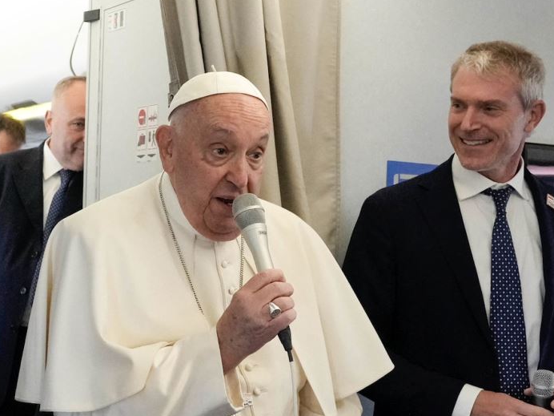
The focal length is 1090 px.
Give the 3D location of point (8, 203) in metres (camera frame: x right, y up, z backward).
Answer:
(-0.98, 0.02, -3.95)

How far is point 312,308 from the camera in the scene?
2.72 metres

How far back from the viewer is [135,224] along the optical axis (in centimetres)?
262

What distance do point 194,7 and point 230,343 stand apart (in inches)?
44.6

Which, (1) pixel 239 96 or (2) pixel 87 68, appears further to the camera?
(2) pixel 87 68

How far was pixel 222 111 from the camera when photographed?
8.46ft

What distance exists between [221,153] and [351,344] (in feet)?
2.00

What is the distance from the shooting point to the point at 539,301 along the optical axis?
323cm

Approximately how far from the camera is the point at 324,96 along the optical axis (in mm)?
3397

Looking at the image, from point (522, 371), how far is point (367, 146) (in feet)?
2.99

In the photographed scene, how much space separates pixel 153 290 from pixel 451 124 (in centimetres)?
113

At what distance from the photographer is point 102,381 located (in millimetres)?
2378

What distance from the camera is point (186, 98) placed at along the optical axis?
265 centimetres

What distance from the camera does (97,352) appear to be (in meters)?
2.40

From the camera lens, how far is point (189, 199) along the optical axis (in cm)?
264

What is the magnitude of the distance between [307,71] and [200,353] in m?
1.28

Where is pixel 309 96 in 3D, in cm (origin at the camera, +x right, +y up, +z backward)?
(10, 34, -337)

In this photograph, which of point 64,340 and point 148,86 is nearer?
point 64,340

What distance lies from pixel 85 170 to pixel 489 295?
1333 millimetres

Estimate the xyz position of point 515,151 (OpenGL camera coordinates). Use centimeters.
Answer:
(69, 16, -323)
